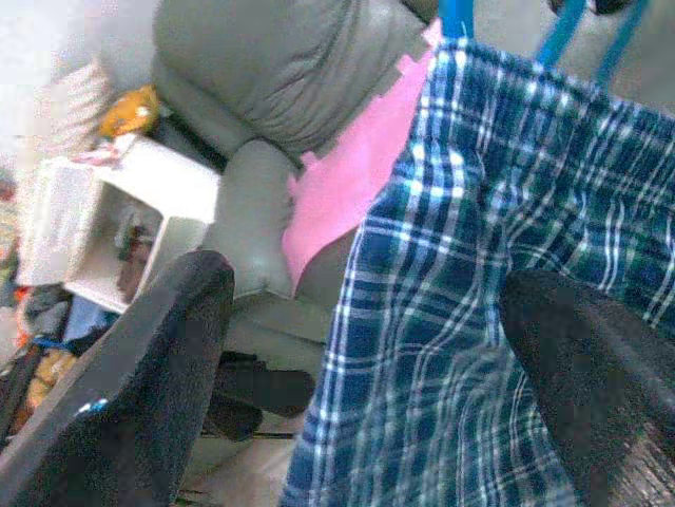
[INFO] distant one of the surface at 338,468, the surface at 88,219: the surface at 88,219
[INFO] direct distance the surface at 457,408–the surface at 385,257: 5 centimeters
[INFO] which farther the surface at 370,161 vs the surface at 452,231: the surface at 370,161
